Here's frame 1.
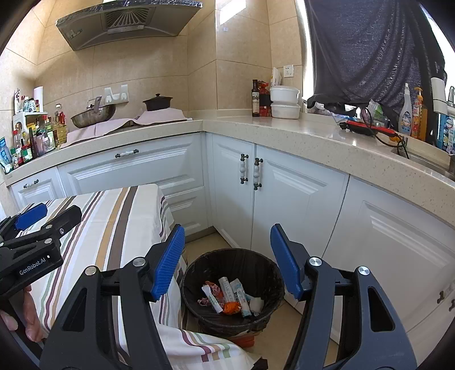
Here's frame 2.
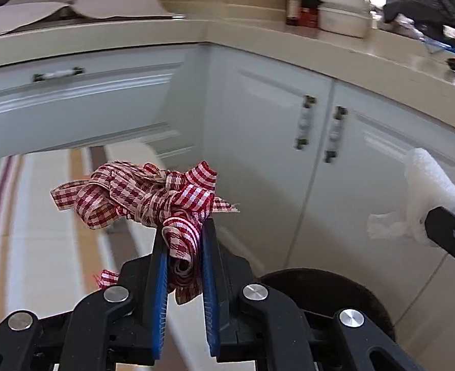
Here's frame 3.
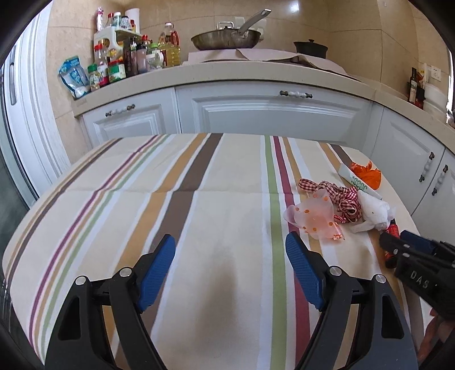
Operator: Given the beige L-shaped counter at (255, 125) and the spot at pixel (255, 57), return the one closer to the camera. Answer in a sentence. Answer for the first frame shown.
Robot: The beige L-shaped counter at (255, 125) is in front.
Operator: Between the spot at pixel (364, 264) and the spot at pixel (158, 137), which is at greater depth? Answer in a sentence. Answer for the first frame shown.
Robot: The more distant is the spot at pixel (158, 137).
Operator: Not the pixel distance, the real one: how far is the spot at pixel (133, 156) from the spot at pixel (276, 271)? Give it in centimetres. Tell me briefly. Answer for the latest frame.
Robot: Best guess: 35.1 cm.
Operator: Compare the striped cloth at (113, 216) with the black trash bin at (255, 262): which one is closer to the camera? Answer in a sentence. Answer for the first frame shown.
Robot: Pretty sure it's the striped cloth.
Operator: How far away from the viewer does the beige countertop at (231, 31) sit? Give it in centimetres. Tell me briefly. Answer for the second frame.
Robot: Looks like 69.3 cm.
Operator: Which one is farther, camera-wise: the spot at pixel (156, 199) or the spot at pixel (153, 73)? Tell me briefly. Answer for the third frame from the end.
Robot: Looks like the spot at pixel (153, 73).
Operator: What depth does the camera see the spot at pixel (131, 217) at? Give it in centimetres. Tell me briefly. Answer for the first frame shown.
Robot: Maybe 39.2 cm.
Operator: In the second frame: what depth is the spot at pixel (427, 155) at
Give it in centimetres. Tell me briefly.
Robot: Roughly 15.5 cm.
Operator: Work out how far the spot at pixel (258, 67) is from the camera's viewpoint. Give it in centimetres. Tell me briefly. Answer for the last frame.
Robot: 42.1 cm.
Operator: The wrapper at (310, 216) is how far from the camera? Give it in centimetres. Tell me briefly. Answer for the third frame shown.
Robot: 16.1 cm.
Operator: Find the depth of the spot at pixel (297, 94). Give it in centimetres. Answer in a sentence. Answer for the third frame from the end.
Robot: The spot at pixel (297, 94) sits about 85.9 cm away.
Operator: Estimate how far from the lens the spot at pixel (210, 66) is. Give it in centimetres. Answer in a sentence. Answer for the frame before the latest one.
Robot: I'd estimate 82.3 cm.
